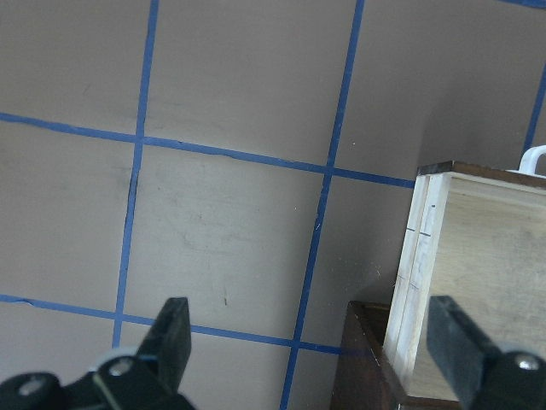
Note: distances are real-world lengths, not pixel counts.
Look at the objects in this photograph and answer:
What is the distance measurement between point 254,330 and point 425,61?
404mm

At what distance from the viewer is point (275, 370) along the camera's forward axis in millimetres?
542

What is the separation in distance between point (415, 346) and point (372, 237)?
18.6 centimetres

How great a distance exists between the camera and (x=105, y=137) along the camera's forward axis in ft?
1.62

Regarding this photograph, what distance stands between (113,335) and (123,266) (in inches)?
3.85

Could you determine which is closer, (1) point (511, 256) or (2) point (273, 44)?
(1) point (511, 256)

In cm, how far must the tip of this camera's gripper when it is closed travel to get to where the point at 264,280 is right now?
37.0

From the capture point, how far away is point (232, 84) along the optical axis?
0.48m

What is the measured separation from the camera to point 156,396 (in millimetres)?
83

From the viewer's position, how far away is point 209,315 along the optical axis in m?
0.53

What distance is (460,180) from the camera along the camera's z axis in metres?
0.36

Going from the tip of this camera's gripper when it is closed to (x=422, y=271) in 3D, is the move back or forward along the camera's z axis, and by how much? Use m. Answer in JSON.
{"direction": "forward", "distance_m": 0.186}

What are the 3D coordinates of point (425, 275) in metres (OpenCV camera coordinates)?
(0.125, 0.061, 0.343)

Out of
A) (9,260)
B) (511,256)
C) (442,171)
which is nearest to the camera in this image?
(442,171)

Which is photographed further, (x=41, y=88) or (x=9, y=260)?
(x=9, y=260)

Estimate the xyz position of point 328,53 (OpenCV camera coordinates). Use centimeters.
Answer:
(5.8, -18.1, 48.0)

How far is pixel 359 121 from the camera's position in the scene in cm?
49.3

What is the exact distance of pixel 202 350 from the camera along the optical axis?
53.7 cm

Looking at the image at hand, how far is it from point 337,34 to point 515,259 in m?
0.32

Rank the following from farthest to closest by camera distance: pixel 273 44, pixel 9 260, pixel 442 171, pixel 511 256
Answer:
pixel 9 260 → pixel 273 44 → pixel 511 256 → pixel 442 171

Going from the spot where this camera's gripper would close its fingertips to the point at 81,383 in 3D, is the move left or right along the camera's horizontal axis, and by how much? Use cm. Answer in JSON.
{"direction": "left", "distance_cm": 6.2}

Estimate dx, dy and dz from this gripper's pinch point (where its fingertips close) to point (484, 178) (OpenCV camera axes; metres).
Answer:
(0.160, -0.060, 0.175)

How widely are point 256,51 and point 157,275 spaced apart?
309 millimetres

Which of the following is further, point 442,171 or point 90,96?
point 90,96

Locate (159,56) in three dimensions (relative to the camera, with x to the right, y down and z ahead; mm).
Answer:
(-144, -177, 479)

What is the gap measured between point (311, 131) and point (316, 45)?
10.1 centimetres

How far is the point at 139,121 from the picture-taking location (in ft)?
1.61
